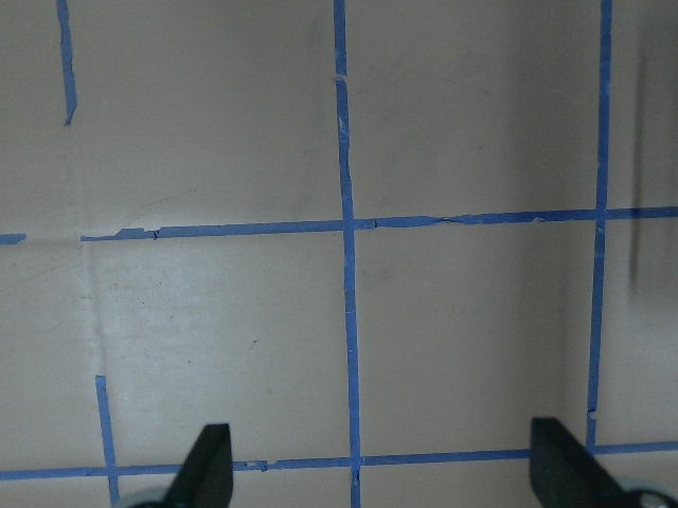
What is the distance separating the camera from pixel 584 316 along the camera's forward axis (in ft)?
1.547

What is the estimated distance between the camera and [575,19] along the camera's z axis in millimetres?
430

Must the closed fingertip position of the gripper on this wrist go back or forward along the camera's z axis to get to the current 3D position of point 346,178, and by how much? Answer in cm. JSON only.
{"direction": "forward", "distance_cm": 28.9}

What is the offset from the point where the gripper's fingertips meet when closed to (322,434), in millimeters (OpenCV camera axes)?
(-33, 123, 327)

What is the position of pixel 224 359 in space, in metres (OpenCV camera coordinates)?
(-0.117, 0.105, 0.473)

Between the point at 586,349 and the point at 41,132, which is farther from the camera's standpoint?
the point at 586,349

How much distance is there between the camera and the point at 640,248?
1.515 ft

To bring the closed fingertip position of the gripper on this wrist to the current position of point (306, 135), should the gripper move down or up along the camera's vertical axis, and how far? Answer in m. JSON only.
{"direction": "up", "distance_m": 0.164}

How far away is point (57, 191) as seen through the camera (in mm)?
447

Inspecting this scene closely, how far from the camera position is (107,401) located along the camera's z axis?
18.83 inches

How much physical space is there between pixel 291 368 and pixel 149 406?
145 mm

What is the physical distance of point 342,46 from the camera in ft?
1.414

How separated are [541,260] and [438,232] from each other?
0.337 feet

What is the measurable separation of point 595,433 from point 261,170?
41.9cm

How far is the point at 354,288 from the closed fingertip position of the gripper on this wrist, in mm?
306

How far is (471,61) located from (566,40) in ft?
0.280

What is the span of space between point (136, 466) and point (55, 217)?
0.256 m

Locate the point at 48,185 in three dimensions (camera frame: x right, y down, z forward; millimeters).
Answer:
(-271, -59, 446)

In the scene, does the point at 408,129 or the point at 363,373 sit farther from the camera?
the point at 363,373

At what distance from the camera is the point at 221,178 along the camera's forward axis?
44.7 cm

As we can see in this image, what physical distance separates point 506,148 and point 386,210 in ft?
0.403

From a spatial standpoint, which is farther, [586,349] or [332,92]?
[586,349]

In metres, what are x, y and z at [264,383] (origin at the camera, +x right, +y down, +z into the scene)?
(-0.079, 0.130, 0.478)

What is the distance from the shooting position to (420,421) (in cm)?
48.6

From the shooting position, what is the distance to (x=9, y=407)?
47.8 cm
